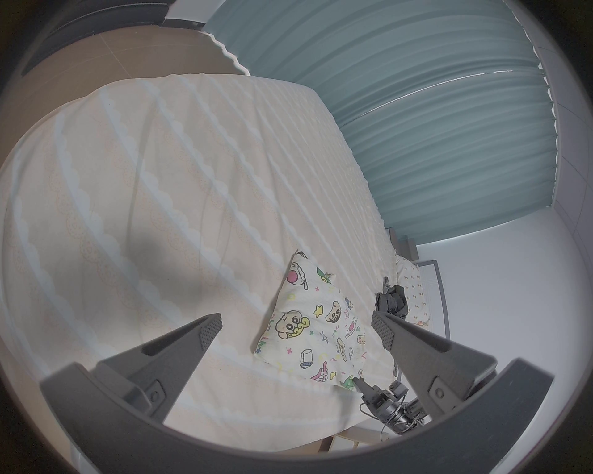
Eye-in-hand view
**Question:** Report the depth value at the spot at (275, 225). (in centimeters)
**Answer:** 28.0

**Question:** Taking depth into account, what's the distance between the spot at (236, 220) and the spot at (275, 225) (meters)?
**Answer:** 0.078

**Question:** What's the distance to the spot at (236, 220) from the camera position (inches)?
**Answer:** 8.7

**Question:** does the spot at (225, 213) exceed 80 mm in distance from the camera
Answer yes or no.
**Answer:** yes

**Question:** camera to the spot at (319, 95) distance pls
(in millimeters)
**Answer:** 1012

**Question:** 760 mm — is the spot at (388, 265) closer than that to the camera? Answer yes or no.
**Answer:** no

